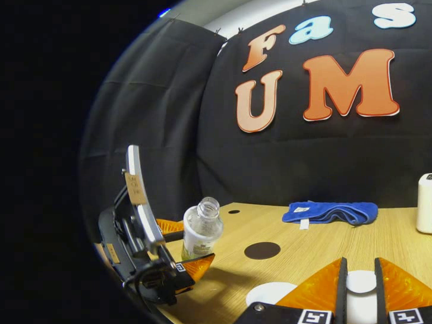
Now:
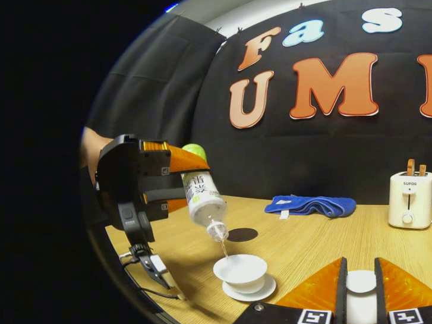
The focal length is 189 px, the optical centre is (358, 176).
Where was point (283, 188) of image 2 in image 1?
[298, 194]
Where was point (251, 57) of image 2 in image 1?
[255, 57]
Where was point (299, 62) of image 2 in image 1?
[310, 60]
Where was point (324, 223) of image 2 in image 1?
[348, 232]
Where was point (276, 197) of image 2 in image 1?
[292, 204]
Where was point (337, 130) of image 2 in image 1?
[355, 132]
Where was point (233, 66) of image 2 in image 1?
[237, 68]
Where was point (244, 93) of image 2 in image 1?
[251, 95]
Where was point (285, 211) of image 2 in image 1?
[305, 220]
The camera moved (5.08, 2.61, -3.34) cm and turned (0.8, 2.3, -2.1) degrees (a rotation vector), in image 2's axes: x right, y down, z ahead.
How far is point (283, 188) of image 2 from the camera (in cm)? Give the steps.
In image 1: (298, 194)
Lens distortion: too large to triangulate
Depth by eye ≈ 79.3 cm
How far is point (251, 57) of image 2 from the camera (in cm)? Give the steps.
In image 1: (255, 57)
Lens distortion: too large to triangulate
Depth by eye ≈ 70.3 cm
